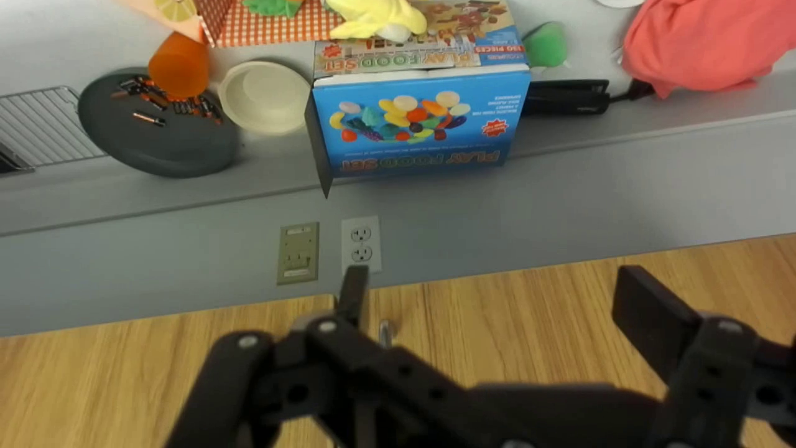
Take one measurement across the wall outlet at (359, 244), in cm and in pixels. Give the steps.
Physical size ≈ 6.5 cm
Opposite edges: (341, 245), (379, 244)
Apparent size = sqrt((379 - 341)^2 + (245 - 244)^2) = 38 px
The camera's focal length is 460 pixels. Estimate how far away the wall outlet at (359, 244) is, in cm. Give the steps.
Depth = focal length * physical size / apparent size = 460 * 6.5 / 38 = 78.7 cm
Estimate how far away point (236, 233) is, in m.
0.81
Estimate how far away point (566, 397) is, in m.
0.09
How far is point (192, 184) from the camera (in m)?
0.88
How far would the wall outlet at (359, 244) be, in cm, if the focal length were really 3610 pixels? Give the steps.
Depth = focal length * physical size / apparent size = 3610 * 6.5 / 38 = 617.5 cm
